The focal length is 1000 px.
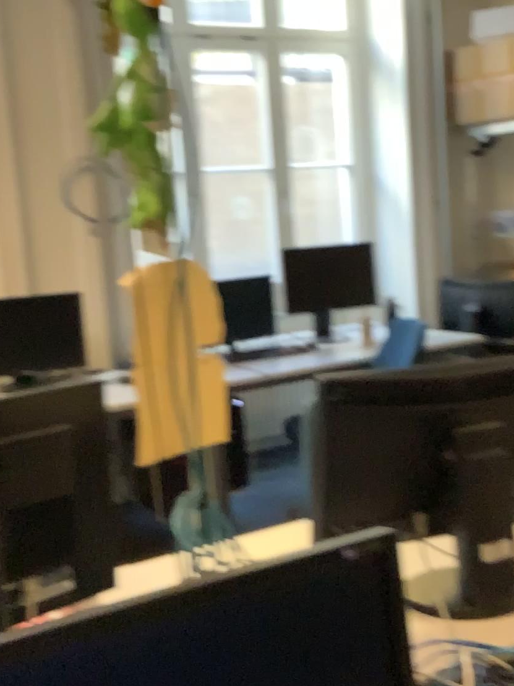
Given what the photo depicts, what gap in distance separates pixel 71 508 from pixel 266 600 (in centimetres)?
80

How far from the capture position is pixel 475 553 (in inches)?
72.4

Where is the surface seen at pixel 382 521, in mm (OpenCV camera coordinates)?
(238, 338, 1887)

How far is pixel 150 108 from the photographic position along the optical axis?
147 centimetres

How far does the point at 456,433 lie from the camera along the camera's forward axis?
6.02ft

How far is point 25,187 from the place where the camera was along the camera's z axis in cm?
487

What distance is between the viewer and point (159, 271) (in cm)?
146

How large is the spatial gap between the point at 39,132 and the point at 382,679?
437 cm

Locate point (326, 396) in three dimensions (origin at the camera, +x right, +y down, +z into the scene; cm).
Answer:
(13, 10, 182)

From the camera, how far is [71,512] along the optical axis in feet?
5.26

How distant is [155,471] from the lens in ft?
4.87

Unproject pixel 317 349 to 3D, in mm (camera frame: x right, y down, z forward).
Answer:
(288, 34, 4733)

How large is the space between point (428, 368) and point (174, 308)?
0.62m

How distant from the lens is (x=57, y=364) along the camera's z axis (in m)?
4.62

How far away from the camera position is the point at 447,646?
66.2 inches
